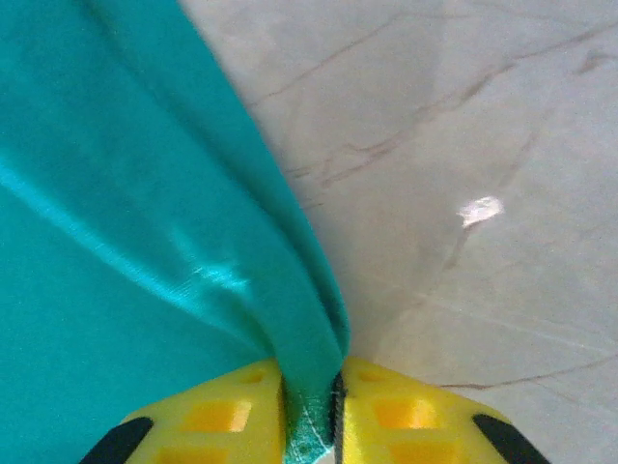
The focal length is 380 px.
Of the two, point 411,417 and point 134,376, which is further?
point 134,376

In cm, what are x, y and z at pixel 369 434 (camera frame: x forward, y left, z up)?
(5.8, -1.0, -3.1)

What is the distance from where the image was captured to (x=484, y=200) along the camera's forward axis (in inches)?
2.82

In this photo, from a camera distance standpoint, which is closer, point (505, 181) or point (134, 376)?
point (505, 181)

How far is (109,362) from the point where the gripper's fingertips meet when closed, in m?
0.053

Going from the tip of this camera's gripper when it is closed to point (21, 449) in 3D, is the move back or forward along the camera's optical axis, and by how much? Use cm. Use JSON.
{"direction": "forward", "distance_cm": 2.4}

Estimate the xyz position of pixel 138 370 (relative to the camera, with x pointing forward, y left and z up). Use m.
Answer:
(0.098, 0.043, -0.036)

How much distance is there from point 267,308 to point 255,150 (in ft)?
0.105

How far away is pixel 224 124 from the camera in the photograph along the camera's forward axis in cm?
7.0

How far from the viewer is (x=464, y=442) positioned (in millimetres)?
56

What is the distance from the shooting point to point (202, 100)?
69mm

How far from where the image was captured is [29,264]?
0.283 feet

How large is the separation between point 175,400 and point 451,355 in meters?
0.060

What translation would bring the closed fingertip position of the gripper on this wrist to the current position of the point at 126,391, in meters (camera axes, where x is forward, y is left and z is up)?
(0.009, 0.050, -0.008)

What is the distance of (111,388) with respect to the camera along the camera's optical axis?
0.337ft

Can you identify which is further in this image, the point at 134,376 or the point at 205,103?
the point at 134,376

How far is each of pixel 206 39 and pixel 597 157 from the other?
2.82 inches

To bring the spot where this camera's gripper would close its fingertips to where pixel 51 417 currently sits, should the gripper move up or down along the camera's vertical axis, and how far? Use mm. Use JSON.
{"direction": "down", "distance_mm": 19}

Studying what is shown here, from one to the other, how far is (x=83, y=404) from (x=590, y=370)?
13.0 centimetres

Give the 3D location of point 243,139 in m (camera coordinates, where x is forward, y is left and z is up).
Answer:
(0.071, 0.011, 0.018)

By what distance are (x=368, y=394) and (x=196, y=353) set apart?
0.044 m

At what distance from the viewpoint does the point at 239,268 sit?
0.077 m

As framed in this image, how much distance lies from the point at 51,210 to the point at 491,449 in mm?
90

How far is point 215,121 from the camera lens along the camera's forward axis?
70mm

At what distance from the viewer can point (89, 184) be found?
7.5 centimetres
